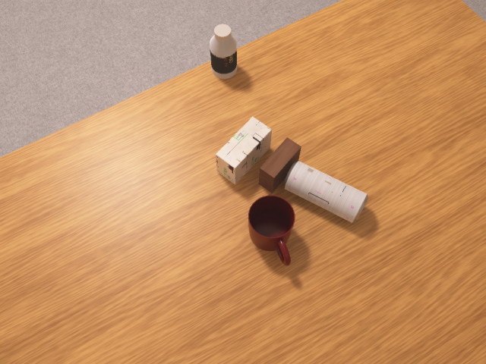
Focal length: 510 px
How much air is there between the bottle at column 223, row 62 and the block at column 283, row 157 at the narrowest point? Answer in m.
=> 0.198
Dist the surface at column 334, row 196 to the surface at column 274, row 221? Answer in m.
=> 0.107
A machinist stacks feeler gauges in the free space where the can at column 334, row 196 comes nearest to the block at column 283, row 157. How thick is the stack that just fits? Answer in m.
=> 0.004
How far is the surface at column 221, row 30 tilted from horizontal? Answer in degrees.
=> 0
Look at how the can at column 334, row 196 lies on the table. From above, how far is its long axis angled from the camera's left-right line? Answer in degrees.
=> 30
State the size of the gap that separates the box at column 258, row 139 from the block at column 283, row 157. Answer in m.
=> 0.028
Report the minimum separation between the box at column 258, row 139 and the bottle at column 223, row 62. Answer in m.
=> 0.137
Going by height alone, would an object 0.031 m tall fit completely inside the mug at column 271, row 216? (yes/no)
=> yes
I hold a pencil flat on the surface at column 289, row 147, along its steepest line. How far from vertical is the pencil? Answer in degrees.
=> 90
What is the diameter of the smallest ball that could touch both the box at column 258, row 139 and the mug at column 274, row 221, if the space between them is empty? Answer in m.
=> 0.068
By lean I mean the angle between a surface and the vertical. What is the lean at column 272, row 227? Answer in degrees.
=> 90
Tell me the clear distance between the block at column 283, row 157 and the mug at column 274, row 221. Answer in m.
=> 0.036
